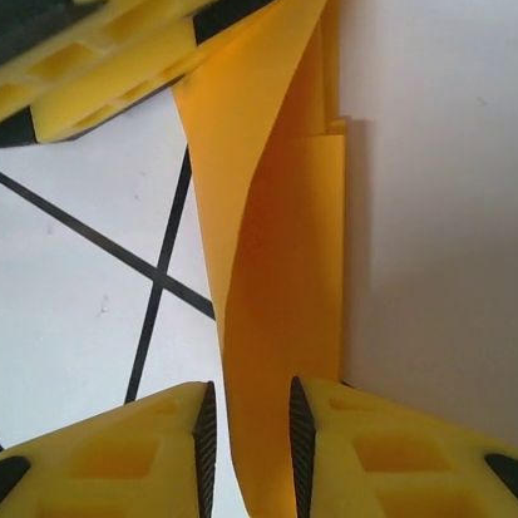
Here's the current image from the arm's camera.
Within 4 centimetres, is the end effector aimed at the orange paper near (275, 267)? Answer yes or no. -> yes
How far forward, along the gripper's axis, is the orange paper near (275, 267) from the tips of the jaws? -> About 2.1 centimetres.
